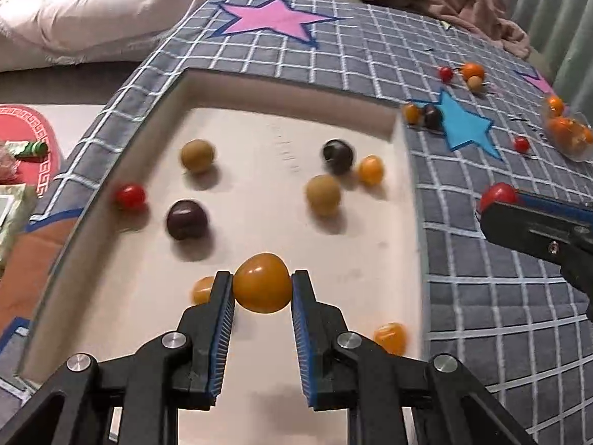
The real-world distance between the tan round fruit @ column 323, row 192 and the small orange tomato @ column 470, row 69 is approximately 36 centimetres.
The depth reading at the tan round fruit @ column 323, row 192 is 20 centimetres.
